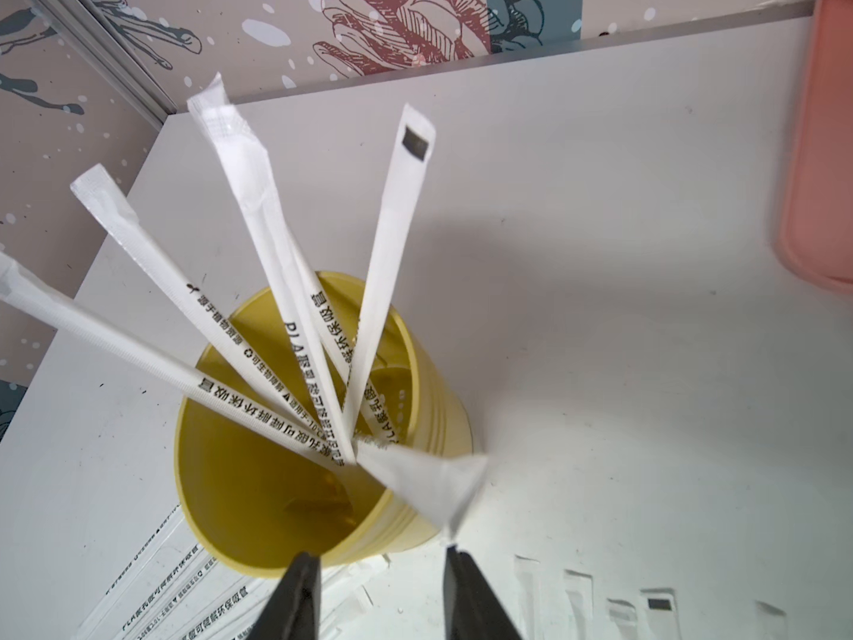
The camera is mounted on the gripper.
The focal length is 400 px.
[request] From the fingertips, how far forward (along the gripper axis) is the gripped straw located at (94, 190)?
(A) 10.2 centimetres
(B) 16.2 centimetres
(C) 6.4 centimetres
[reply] (A)
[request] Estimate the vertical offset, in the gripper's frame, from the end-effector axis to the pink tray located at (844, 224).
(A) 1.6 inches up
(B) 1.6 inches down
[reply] (A)
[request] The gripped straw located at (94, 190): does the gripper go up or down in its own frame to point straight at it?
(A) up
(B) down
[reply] (A)
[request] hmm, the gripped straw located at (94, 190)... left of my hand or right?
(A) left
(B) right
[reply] (A)
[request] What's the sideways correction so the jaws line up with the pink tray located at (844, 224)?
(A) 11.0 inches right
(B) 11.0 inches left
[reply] (A)
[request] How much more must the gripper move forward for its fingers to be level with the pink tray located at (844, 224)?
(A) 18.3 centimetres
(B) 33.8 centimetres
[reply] (A)
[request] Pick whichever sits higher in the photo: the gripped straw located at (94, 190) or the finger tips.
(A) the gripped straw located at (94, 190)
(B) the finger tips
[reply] (A)
